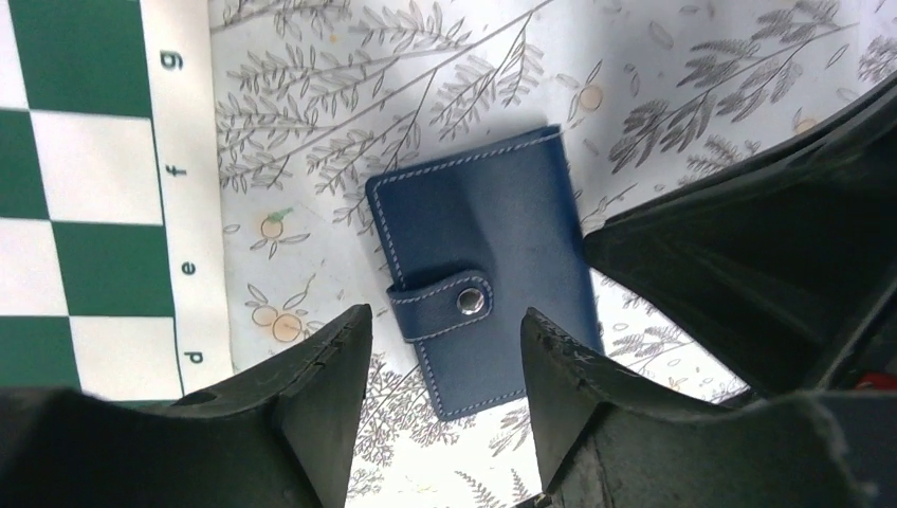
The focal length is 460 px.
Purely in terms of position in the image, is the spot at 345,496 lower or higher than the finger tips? lower
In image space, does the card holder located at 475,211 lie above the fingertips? yes
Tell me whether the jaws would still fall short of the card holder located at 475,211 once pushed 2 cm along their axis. yes
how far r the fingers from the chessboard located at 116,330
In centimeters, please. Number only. 12.9
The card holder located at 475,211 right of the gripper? yes
